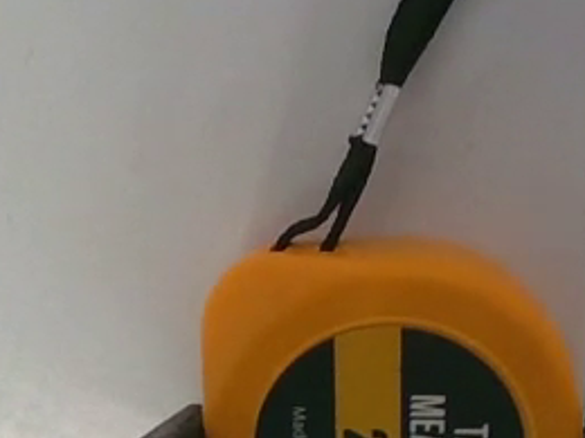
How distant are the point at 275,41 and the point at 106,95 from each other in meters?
0.03

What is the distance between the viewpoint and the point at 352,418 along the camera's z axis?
12.5cm

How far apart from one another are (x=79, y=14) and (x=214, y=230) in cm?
3.8

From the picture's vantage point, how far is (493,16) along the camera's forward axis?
5.33 inches

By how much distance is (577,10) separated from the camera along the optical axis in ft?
0.44

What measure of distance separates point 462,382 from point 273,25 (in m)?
0.06

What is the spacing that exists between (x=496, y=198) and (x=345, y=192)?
0.02 meters

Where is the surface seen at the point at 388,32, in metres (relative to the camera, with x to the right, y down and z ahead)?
(0.015, -0.028, 0.137)

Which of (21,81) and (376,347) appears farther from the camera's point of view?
(21,81)

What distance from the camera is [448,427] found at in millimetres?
124

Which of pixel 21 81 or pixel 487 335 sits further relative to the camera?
pixel 21 81

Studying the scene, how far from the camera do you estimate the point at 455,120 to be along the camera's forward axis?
139 millimetres

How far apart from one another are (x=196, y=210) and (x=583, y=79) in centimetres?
6.5

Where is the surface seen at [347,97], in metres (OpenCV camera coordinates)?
(0.009, -0.019, 0.140)

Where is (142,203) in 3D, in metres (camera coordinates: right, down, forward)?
(-0.024, -0.002, 0.148)

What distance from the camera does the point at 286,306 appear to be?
0.411ft

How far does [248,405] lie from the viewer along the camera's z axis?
0.13m

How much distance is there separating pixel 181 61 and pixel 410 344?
0.06 m

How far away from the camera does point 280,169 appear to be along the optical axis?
0.14 m

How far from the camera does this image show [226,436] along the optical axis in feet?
0.42
